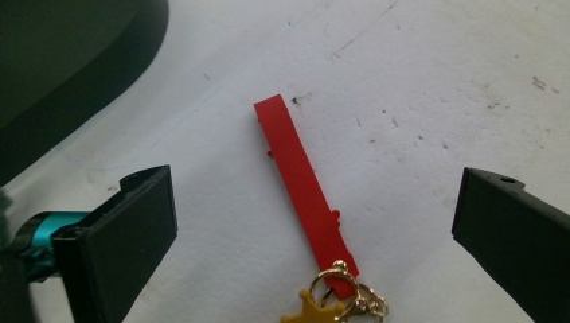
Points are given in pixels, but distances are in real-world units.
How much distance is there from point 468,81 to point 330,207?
116 millimetres

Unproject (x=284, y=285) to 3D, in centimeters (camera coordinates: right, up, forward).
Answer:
(0.0, -6.1, 14.3)

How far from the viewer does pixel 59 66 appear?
18.2 cm

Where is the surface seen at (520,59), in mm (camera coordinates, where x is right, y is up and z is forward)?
(146, 63, 179)

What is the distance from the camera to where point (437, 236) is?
149 millimetres

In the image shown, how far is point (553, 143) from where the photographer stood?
0.534 ft

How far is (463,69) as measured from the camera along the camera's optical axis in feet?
0.584

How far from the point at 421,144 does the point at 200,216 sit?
128mm

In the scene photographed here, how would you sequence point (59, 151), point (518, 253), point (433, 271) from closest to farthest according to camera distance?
point (518, 253) < point (433, 271) < point (59, 151)

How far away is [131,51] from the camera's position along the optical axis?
0.168 metres

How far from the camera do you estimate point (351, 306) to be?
13.4cm

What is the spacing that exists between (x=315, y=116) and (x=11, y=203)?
175mm

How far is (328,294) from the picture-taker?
0.137 metres

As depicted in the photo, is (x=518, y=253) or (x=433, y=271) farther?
(x=433, y=271)

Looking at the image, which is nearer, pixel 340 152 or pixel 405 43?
pixel 340 152

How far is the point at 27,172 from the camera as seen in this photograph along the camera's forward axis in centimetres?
16.4

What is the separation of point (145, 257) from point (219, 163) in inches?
3.61

